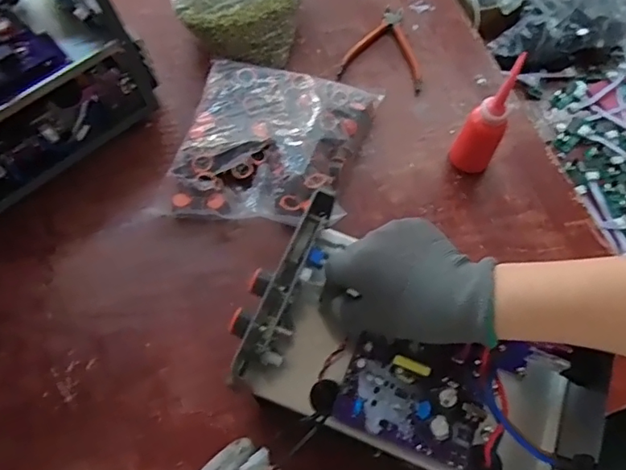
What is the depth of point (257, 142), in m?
0.560
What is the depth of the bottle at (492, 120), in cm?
55.6
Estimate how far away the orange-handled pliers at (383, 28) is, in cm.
68.8
